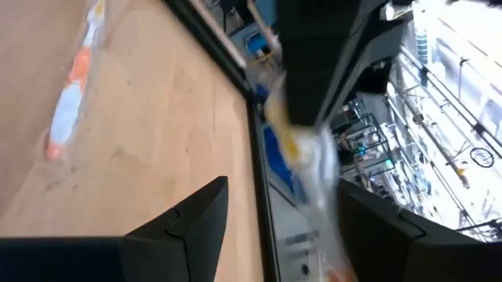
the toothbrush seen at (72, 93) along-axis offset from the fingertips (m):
0.113
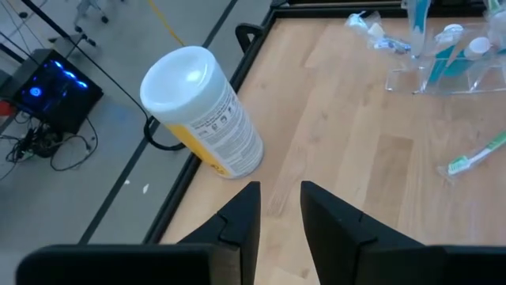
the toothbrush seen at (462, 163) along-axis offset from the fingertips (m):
0.230
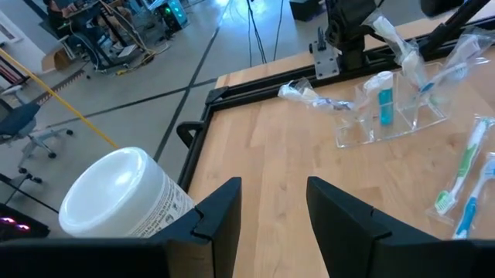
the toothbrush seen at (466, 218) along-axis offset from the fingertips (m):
0.151
